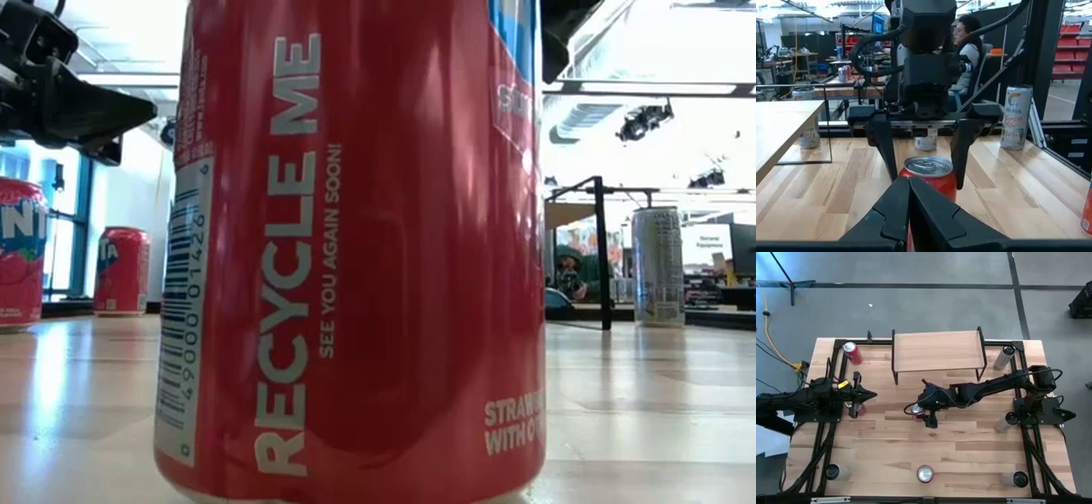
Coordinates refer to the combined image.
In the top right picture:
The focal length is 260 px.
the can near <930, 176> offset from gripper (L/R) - 36mm right
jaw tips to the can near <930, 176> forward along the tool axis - 144mm
